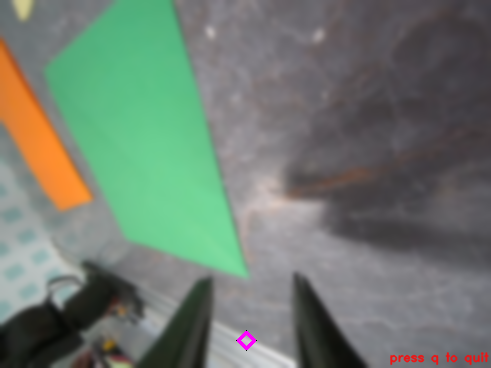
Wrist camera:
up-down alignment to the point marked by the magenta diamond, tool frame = 145 millimetres down
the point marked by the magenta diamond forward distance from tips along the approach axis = 57 millimetres
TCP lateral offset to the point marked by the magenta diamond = 4 millimetres left
